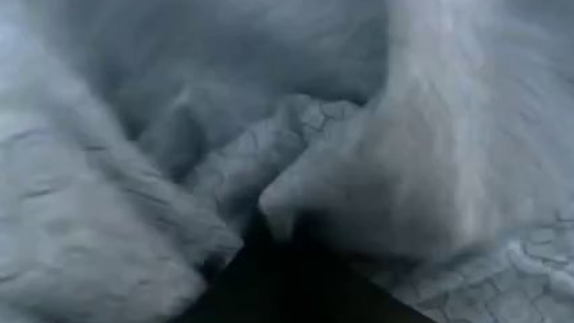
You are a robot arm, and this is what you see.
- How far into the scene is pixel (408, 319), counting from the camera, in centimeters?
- Roughly 6.4 centimeters.
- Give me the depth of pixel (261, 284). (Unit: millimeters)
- Around 74 millimeters.
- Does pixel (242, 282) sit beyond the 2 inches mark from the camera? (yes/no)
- yes
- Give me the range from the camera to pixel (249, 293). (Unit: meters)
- Somewhere near 0.070 meters.
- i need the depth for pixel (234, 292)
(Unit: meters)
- Approximately 0.070 meters.
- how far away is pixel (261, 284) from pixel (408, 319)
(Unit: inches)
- Around 0.9 inches, point to point.
